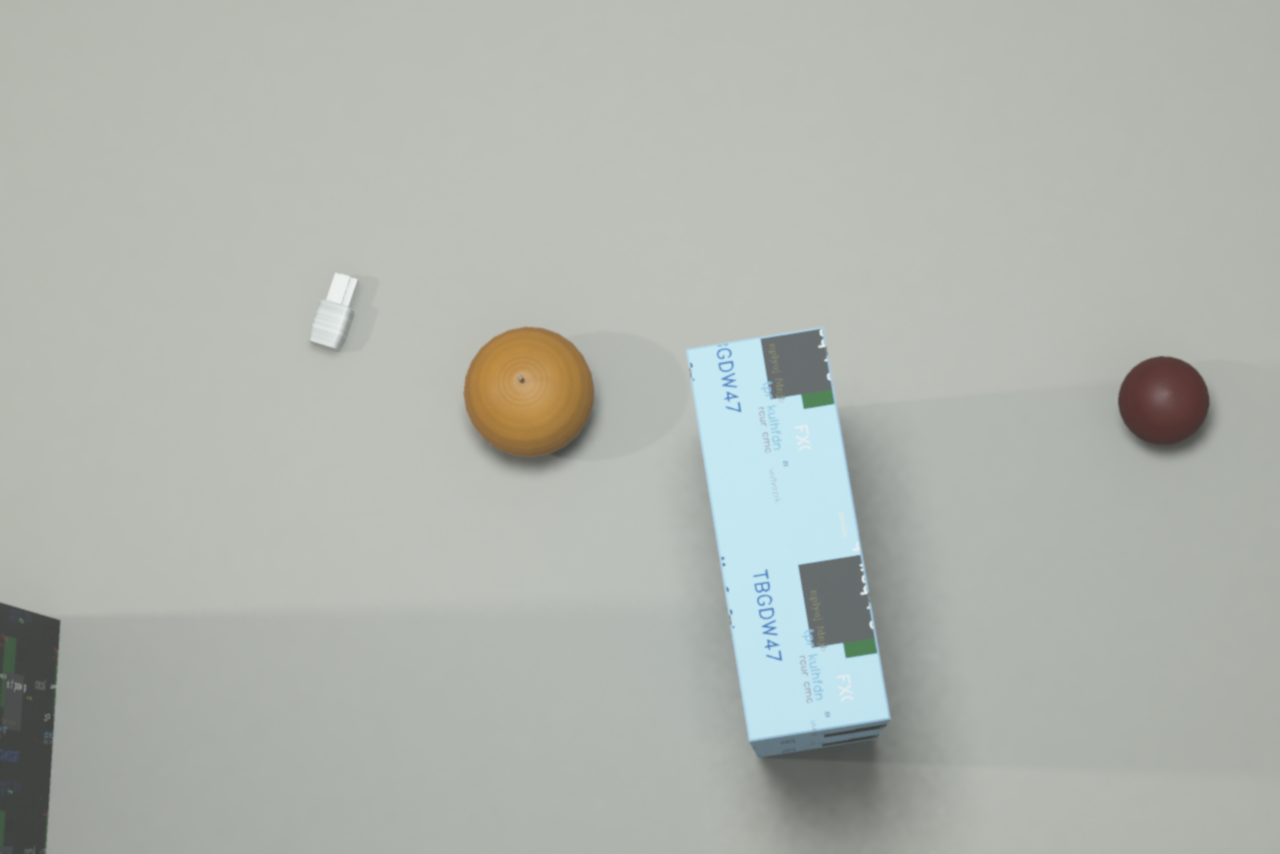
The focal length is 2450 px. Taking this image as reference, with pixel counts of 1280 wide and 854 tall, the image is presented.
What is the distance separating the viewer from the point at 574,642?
3.916ft

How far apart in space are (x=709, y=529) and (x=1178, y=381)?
9.27 inches

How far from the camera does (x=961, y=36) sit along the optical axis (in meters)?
1.231

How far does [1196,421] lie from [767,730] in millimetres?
301

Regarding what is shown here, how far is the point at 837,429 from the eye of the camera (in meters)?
1.003

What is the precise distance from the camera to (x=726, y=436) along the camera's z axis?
3.300 feet

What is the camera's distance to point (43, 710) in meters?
1.186

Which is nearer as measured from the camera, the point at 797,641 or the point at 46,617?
the point at 797,641

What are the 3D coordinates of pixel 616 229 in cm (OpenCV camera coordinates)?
(-1.2, -9.9, 122.7)

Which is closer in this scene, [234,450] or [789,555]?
[789,555]

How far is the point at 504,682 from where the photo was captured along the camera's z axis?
1.192m

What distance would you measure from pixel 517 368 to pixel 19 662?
0.890 ft

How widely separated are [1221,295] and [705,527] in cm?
27.8

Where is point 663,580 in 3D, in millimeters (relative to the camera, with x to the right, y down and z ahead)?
(11, 75, 1196)

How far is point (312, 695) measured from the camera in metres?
1.198

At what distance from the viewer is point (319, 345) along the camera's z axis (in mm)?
1221
